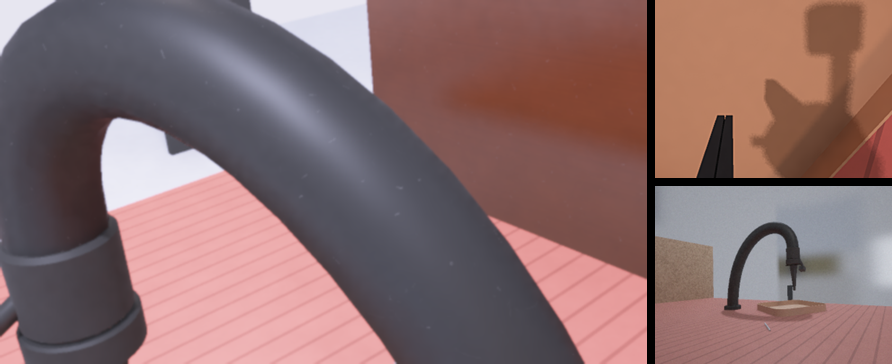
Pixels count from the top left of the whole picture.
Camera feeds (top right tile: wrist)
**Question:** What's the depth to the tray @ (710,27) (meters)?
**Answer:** 0.192

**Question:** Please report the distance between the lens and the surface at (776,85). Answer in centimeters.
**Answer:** 21.8

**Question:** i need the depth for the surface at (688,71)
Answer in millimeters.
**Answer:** 207

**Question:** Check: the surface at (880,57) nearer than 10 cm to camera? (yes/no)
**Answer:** no

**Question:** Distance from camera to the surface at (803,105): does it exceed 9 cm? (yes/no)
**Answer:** yes

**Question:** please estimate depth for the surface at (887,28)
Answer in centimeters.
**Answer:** 20.1

